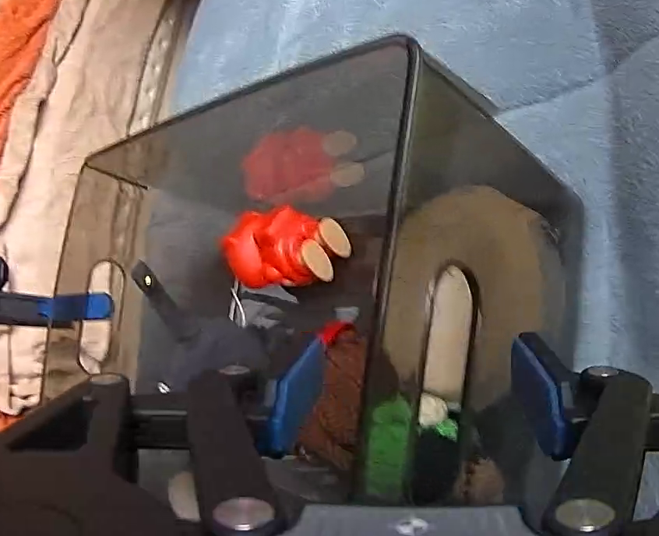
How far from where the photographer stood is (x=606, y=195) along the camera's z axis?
23.1 cm

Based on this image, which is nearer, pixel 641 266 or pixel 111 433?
pixel 111 433

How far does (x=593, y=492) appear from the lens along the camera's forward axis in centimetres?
6.0

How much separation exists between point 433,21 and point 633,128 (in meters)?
0.166

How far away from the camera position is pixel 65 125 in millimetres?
844

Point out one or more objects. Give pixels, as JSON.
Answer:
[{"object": "smoky clear acrylic box", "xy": [474, 167]}, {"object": "red plush toy", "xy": [276, 245]}]

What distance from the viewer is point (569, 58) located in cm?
25.9

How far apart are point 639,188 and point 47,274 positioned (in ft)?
2.708

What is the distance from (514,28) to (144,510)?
306 mm

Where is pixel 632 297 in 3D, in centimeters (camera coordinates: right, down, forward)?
(12.0, 1.4, 21.1)

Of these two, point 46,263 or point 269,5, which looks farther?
point 46,263

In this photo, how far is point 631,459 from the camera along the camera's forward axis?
0.218ft

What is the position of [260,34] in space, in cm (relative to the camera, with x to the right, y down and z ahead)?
(-7.0, -21.6, 51.3)

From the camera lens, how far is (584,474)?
6.5 cm

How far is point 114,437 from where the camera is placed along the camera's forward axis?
7.6 cm

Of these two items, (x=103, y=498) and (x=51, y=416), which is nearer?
(x=103, y=498)

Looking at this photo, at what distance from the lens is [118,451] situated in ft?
0.245

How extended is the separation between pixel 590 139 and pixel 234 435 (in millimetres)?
225
